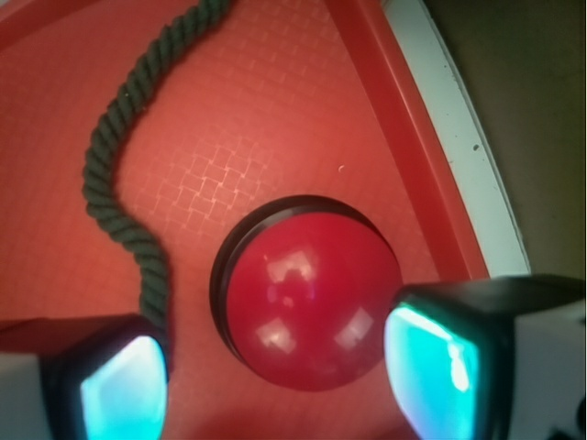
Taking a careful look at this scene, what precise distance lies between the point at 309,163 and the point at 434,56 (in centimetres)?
9.7

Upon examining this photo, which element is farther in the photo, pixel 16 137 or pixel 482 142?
pixel 482 142

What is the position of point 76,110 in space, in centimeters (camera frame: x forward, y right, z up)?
(13.7, -9.6, 5.4)

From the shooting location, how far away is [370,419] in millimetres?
155

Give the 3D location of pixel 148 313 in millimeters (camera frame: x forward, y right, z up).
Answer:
(131, -57, -39)

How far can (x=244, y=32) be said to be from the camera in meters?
0.145

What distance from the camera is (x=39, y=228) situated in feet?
0.445

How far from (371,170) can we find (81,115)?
0.143 m

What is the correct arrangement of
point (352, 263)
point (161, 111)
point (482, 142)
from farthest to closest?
point (482, 142) → point (161, 111) → point (352, 263)

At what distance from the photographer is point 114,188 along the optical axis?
0.138 m

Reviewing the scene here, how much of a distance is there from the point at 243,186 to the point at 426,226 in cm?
9.5

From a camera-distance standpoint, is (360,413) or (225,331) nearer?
(225,331)

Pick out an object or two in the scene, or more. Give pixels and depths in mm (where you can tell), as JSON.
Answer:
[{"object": "red button", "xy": [308, 308], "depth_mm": 112}, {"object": "dark green rope", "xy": [98, 176]}]

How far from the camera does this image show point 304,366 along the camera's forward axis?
11.4cm

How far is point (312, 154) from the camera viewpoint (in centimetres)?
14.9

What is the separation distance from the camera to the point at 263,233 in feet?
0.379

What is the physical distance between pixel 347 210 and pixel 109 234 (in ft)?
0.340

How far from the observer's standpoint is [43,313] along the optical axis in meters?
0.136
